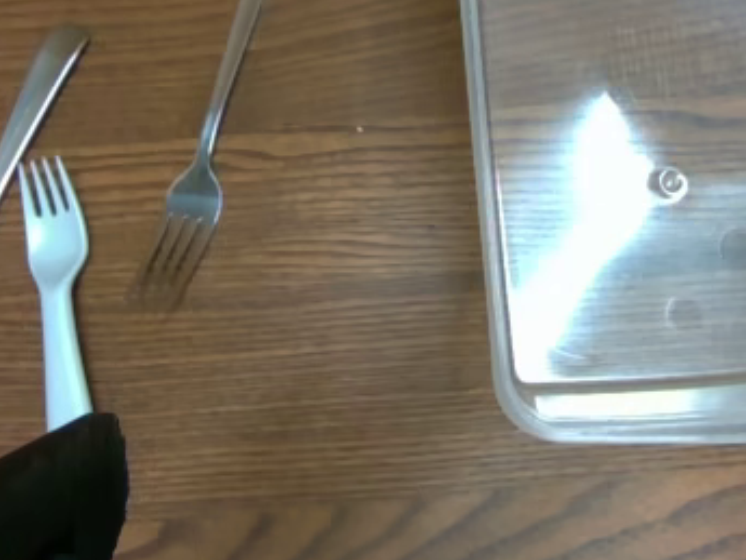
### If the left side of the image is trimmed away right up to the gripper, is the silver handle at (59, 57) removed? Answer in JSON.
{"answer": "yes"}

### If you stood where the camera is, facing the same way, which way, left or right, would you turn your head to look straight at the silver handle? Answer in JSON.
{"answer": "left"}

